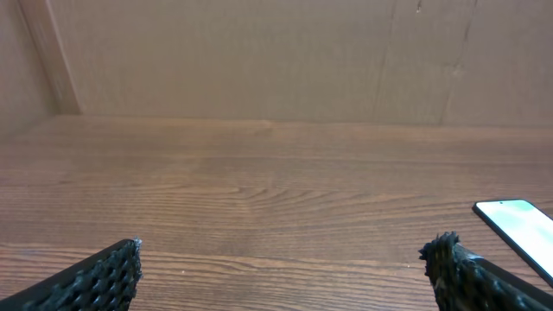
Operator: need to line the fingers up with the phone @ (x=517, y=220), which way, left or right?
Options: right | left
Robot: right
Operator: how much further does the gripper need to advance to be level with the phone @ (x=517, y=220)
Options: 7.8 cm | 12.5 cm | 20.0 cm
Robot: 20.0 cm
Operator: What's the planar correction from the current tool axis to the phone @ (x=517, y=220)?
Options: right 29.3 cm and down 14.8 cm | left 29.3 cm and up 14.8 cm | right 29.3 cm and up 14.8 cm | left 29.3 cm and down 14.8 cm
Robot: right 29.3 cm and down 14.8 cm
